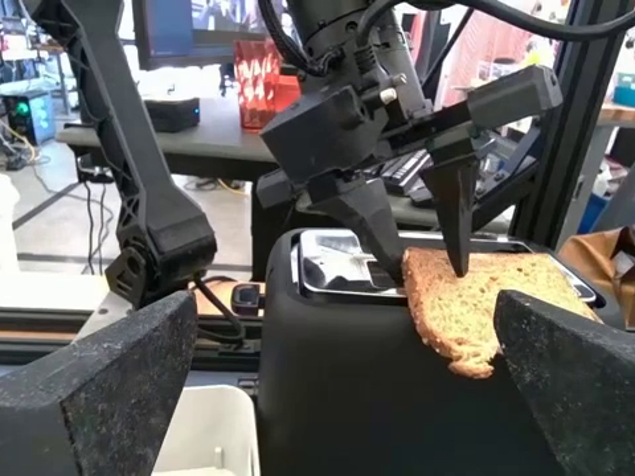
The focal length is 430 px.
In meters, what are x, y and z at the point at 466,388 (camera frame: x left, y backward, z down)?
(-0.093, -0.269, 0.094)

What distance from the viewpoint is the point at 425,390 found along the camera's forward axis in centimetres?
26.7

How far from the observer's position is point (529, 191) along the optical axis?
15.32 inches

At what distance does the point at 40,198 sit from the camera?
2.902 metres

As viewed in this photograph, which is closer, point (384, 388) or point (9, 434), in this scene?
point (9, 434)

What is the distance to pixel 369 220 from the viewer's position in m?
0.277

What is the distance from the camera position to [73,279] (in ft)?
1.783

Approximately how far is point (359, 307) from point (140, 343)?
0.182m

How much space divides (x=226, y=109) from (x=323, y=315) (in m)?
0.822

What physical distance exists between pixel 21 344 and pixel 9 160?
3853 millimetres

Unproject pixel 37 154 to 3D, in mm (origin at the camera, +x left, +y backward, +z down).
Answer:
(2494, -3744, -748)

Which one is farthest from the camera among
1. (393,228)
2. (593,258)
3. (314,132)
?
(593,258)

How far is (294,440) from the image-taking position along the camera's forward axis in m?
0.279

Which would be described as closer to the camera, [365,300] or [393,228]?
[365,300]

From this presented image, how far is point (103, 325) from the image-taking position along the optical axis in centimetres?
44.8

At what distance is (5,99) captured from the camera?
3803 mm

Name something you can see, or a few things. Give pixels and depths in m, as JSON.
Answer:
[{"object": "toaster", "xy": [334, 384], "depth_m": 0.260}]

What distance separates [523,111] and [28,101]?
4.736m
